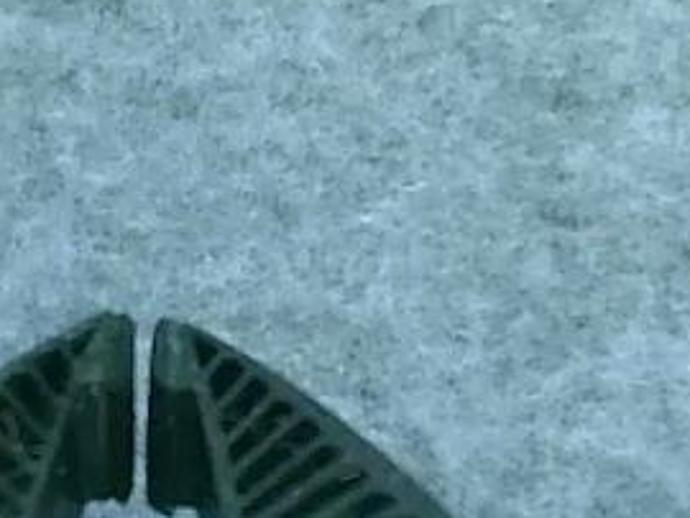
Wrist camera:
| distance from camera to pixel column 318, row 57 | 16.6 cm. |
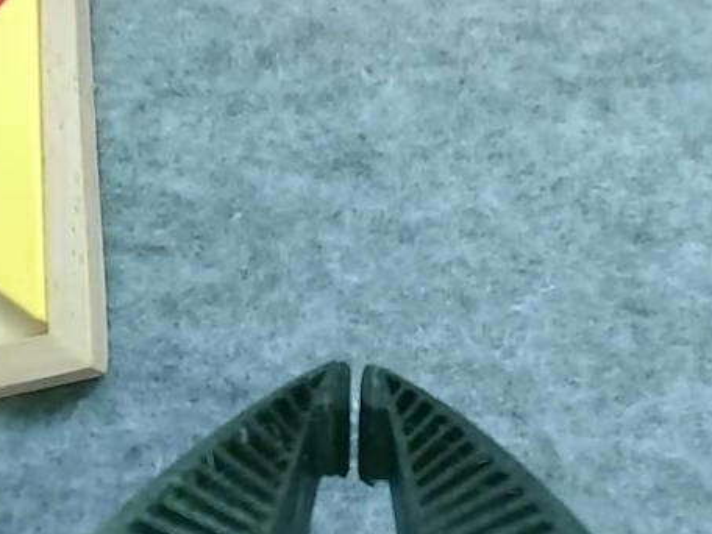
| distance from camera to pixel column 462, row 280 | 16.0 cm. |
